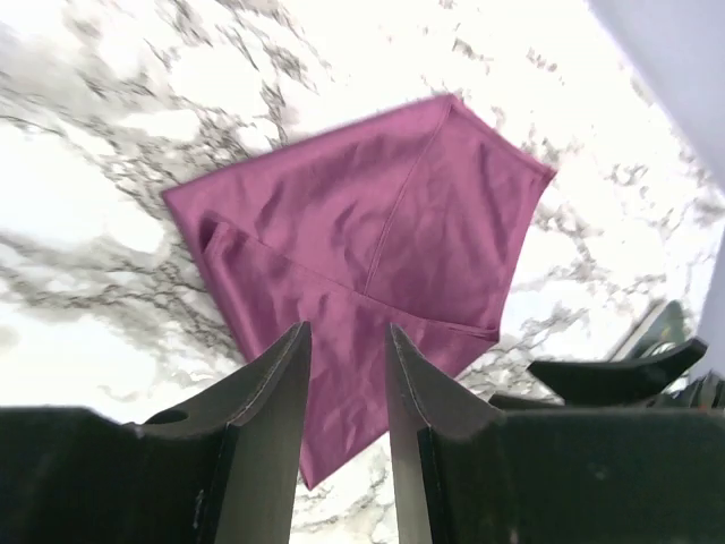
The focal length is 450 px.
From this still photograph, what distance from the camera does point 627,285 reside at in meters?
0.586

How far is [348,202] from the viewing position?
1.070 ft

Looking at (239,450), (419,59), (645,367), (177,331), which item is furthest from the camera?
(419,59)

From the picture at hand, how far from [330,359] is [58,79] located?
0.776 feet

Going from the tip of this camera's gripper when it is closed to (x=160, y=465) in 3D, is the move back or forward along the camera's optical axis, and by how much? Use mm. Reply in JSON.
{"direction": "back", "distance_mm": 103}

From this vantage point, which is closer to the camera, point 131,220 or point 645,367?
point 131,220

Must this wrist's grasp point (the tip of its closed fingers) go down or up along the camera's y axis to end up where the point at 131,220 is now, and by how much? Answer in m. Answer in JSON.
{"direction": "up", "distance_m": 0.051}

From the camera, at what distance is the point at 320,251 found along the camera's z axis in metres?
0.320

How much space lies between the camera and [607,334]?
57.6cm

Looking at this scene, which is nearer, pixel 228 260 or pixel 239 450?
pixel 239 450

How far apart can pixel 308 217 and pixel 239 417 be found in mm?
248

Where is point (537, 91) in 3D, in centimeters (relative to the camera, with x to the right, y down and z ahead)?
(16.9, -18.3, 43.4)

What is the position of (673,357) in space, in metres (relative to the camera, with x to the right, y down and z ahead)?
(0.211, 0.055, 0.300)

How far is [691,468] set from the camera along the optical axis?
3.0 cm

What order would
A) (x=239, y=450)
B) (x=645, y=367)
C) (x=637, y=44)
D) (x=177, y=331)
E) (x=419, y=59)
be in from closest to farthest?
(x=239, y=450) → (x=177, y=331) → (x=645, y=367) → (x=419, y=59) → (x=637, y=44)

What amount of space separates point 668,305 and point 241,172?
0.626 meters

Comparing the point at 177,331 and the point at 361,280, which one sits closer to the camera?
the point at 177,331

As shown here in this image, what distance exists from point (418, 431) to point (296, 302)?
255 millimetres

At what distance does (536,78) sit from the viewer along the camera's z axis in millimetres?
430

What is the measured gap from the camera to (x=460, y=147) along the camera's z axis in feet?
1.253

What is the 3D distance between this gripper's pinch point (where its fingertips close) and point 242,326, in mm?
158

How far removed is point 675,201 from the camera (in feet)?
2.082

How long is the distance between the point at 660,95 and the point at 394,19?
1.401 ft

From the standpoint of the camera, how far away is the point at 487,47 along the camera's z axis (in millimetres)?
389

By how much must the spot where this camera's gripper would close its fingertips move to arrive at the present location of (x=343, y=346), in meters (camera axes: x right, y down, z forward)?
(-0.010, 0.034, 0.192)

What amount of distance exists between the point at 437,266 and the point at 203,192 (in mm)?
207

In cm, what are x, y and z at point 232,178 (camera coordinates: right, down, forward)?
(-8.2, -6.1, 27.5)
